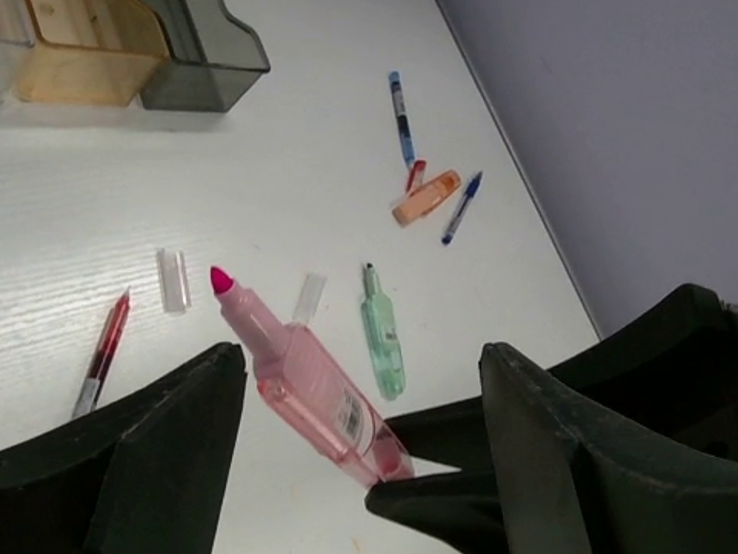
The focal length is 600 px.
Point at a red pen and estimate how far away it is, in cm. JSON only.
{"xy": [108, 343], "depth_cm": 35.9}
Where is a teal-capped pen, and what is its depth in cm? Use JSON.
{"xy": [377, 308], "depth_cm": 51.3}
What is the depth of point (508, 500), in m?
0.12
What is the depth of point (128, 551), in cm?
8.5
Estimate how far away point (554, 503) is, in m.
0.09
